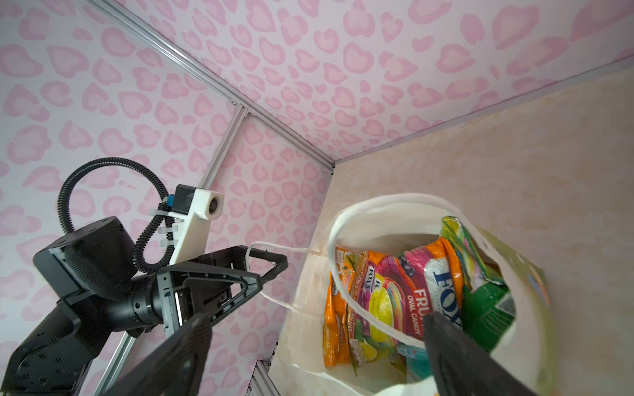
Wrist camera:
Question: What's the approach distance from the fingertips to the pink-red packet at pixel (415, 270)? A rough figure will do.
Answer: 123 millimetres

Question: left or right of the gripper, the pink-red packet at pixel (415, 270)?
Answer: right

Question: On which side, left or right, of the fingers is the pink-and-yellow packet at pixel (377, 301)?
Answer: right

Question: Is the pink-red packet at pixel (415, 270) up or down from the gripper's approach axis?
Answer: down

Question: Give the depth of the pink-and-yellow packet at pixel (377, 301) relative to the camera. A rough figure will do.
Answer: 252 millimetres

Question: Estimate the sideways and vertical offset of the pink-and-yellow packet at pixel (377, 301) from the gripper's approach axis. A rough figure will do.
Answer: 73 millimetres to the right, then 123 millimetres down

